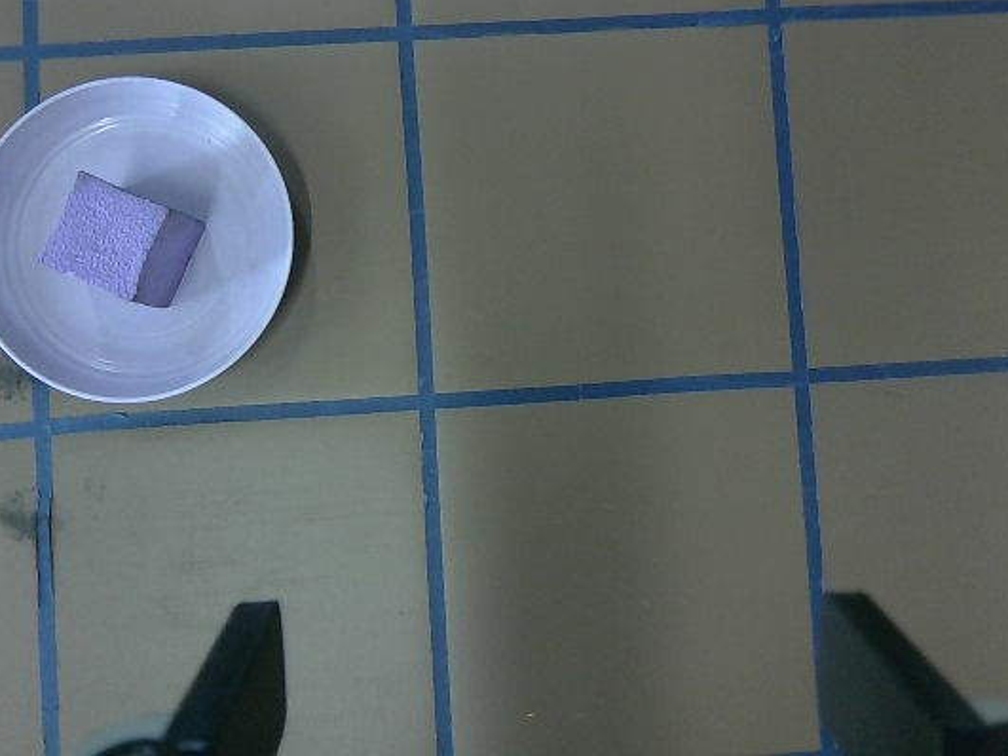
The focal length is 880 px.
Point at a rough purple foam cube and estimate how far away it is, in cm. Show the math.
Location: (118, 242)
Opposite edges: (60, 217), (185, 269)
Apparent size = sqrt((185 - 60)**2 + (269 - 217)**2) = 135 px
Actual size ~ 7.7 cm
Distance = focal length * actual size / apparent size = 880 * 7.7 / 135 = 50.2 cm
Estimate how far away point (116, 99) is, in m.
0.541
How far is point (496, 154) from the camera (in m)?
0.562
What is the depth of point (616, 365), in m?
0.556
